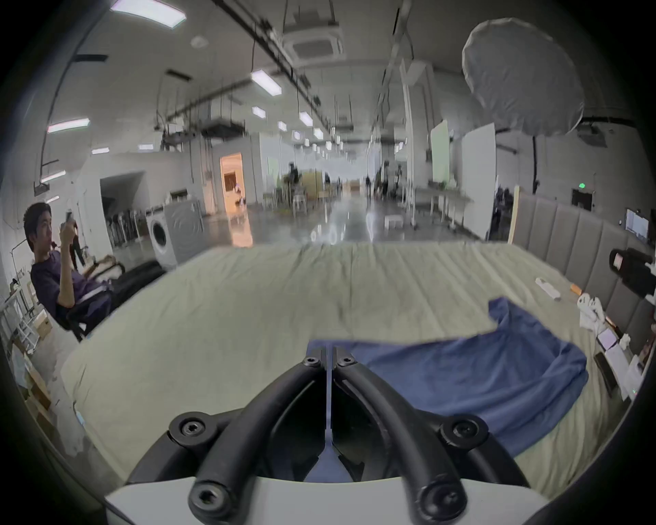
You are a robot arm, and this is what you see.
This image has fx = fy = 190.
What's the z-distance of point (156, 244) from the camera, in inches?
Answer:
76.1 inches
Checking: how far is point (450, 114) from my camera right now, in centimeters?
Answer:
460.0 centimeters
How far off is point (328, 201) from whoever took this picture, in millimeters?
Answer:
6500 millimeters
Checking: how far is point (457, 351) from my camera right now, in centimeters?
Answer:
32.0 centimeters
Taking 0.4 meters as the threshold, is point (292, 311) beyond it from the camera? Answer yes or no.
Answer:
yes
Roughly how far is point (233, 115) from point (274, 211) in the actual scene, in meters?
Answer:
4.185 meters
